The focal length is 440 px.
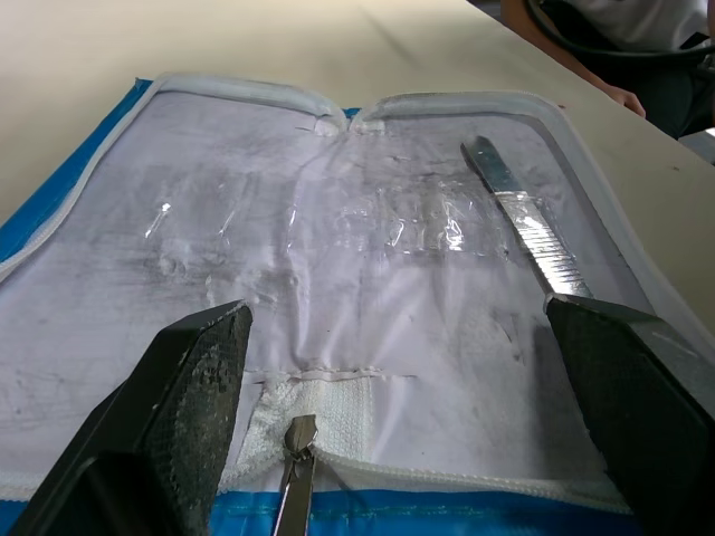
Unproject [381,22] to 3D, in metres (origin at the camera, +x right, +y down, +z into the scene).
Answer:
(0.015, -0.166, 0.296)

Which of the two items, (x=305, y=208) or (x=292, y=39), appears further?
(x=292, y=39)

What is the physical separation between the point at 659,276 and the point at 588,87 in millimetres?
142

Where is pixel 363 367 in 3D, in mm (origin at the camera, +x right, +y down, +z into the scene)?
(1, 22, 94)

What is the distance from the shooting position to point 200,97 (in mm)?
182

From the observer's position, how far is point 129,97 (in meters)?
0.190

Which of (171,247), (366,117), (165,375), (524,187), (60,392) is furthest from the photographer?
(366,117)

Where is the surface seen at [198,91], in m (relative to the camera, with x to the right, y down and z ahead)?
(-0.068, -0.074, 0.185)

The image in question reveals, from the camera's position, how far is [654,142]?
0.175 m

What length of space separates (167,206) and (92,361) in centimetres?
5.2

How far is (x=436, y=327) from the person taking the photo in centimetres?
10.2

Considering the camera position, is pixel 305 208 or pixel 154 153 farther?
pixel 154 153

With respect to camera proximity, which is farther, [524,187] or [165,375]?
[524,187]

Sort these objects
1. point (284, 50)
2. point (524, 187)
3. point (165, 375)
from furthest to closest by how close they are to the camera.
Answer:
point (284, 50) > point (524, 187) > point (165, 375)

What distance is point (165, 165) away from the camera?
5.66 inches

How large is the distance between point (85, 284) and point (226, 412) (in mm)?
56

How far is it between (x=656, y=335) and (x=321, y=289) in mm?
69

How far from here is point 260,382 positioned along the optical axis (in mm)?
91

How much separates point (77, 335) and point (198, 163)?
0.229ft

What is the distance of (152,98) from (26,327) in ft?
0.395

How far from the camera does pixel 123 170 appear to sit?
0.468 feet

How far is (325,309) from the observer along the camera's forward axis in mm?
105

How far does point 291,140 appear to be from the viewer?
157 millimetres
